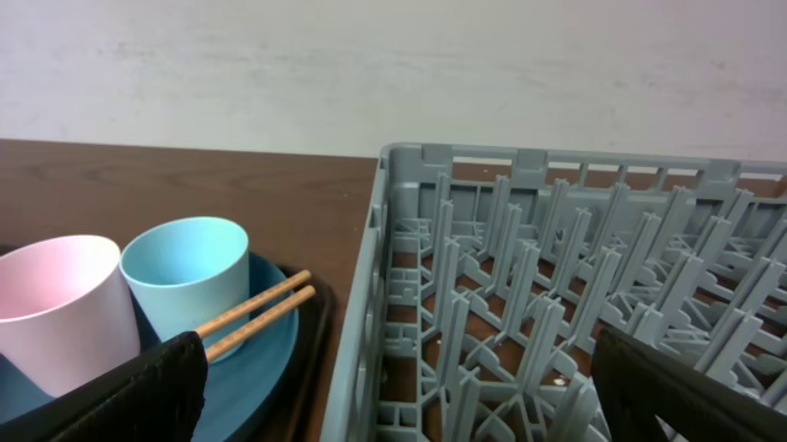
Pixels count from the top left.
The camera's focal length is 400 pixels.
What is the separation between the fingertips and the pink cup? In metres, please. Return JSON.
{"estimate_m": 0.222}

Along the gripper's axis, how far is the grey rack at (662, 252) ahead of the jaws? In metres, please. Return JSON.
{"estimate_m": 0.263}

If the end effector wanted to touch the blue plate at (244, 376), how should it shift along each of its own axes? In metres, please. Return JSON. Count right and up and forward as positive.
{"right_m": -0.102, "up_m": -0.142, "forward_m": 0.132}

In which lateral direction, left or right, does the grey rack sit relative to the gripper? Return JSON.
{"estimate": "right"}

